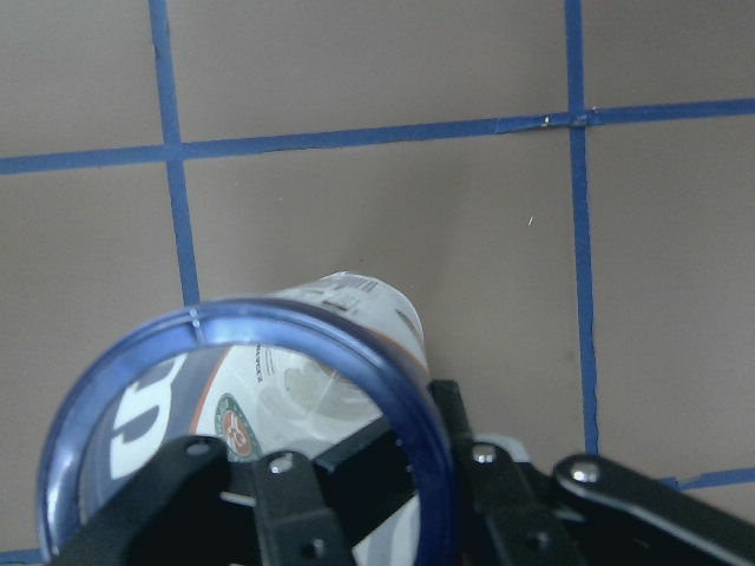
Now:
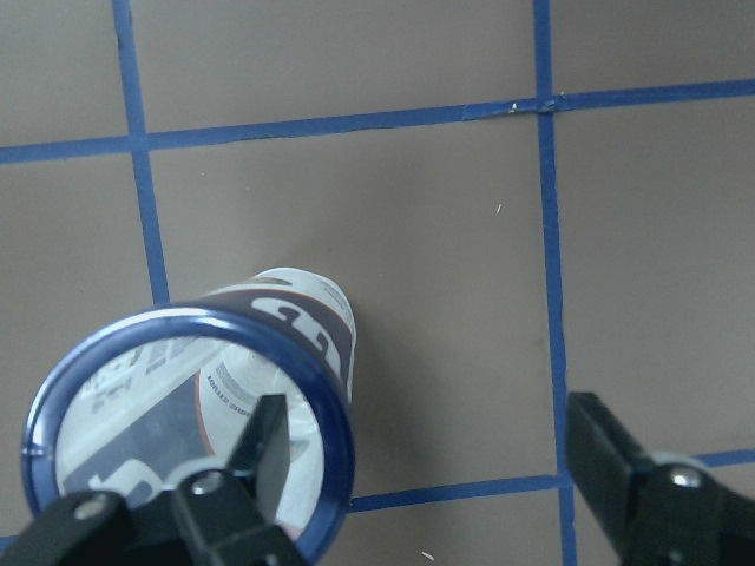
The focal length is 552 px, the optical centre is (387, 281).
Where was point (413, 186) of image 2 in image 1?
[446, 198]
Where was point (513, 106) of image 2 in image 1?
[546, 120]
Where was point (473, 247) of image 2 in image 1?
[505, 259]
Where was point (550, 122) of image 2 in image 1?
[582, 136]
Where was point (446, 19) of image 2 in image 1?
[480, 34]
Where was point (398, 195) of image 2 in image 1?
[431, 206]
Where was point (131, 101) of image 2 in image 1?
[167, 111]
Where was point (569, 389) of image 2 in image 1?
[599, 402]
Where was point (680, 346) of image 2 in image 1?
[709, 359]
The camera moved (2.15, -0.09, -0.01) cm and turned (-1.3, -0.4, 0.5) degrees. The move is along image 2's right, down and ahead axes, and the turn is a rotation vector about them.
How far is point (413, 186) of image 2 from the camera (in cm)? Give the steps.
Same point in image 1: (446, 198)
Lens distortion: small
With the camera's turn undone = (446, 198) rotated by (1.3, 0.4, -0.5) degrees = (449, 185)
Disparity in x = 449 - 413 = 36 px
Pixels from centre = 449 - 387 = 62 px
Depth = (focal length * move right - pixels from centre * move ahead) / disparity = (552 * 2.15 - 62 * (-0.01)) / 36 = (1186.8 - (-0.62)) / 36 = 1187.42 / 36 = 33.0 cm
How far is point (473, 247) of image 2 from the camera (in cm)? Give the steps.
Same point in image 1: (505, 259)
Lens distortion: small
With the camera's turn undone = (505, 259) rotated by (1.3, 0.4, -0.5) degrees = (509, 245)
Disparity in x = 509 - 473 = 36 px
Pixels from centre = 509 - 387 = 122 px
Depth = (focal length * move right - pixels from centre * move ahead) / disparity = (552 * 2.15 - 122 * (-0.01)) / 36 = (1186.8 - (-1.22)) / 36 = 1188.02 / 36 = 33.0 cm
